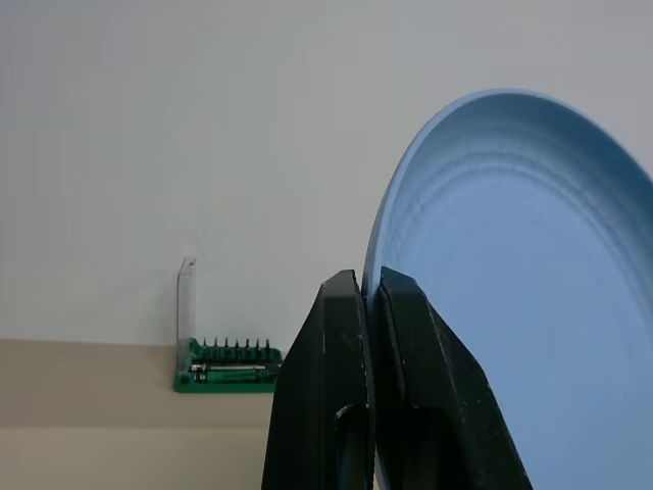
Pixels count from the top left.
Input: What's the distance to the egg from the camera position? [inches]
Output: Egg not found
Input: Need to know the nearer one: pixel <447, 169> or pixel <434, 332>.
Output: Pixel <434, 332>
Input: Tell me the distance from the camera to the green bit holder. [inches]
Output: Around 22.6 inches
